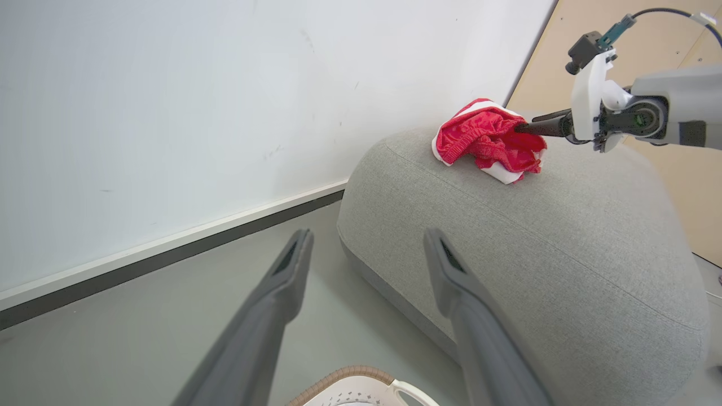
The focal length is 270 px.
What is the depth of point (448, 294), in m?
0.082
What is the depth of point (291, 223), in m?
0.735
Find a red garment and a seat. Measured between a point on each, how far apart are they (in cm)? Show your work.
Red garment: pixel (479, 141), depth ≈ 39.3 cm
Seat: pixel (507, 253), depth ≈ 36.3 cm
Offset across the image ≈ 15.9 cm
Depth offset = 39.3 − 36.3 = 3.0 cm
Total distance = √(offset across the image² + depth offset²) = √(15.9² + 3.0²) = 16.2 cm
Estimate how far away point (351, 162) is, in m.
0.822
